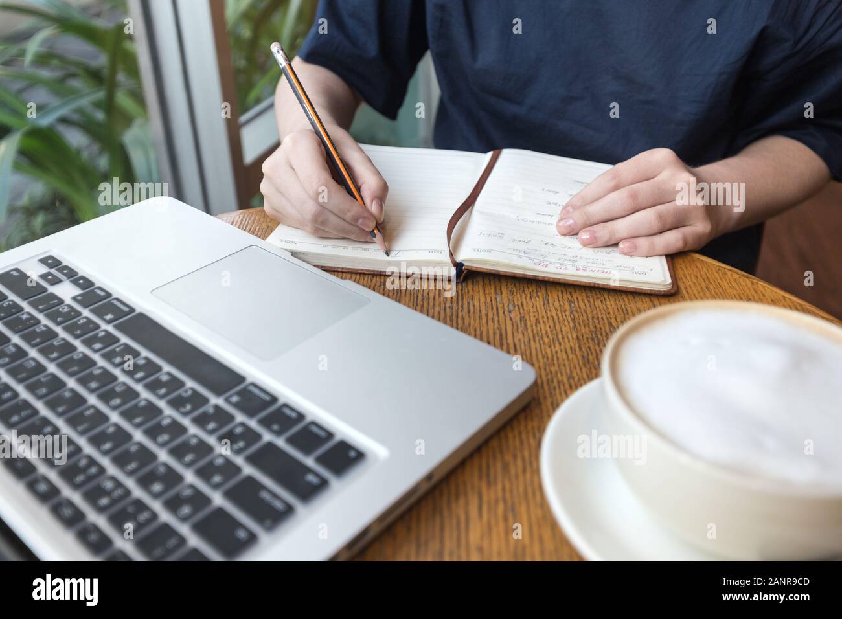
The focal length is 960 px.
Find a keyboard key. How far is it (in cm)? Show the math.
Position in the image: (180, 353)
Endpoints: (123, 320), (236, 386)
Size in pixels = √((236 − 123)² + (386 − 320)²) = 131 px
Actual size ≈ 6.6 cm
Depth = focal length × actual size / size in pixels = 960 × 6.6 / 131 = 48.4 cm
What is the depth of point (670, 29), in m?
0.72
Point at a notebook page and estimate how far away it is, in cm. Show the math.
Position in the image: (405, 210)
Endpoints: (302, 258), (484, 157)
Size in pixels = √((484 − 302)² + (258 − 157)²) = 208 px
Actual size ≈ 13.9 cm
Depth = focal length × actual size / size in pixels = 960 × 13.9 / 208 = 64.2 cm
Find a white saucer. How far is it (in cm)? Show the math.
Position in the image: (600, 492)
Endpoints: (552, 416), (643, 559)
Size in pixels = √((643 − 552)² + (559 − 416)²) = 169 px
Actual size ≈ 7.5 cm
Depth = focal length × actual size / size in pixels = 960 × 7.5 / 169 = 42.6 cm
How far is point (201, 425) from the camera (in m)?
0.44
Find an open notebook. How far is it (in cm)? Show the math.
Position in the image: (482, 223)
Endpoints: (280, 226), (668, 259)
Size in pixels = √((668 − 280)² + (259 − 226)²) = 389 px
Actual size ≈ 25.1 cm
Depth = focal length × actual size / size in pixels = 960 × 25.1 / 389 = 61.9 cm
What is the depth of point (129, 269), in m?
0.55
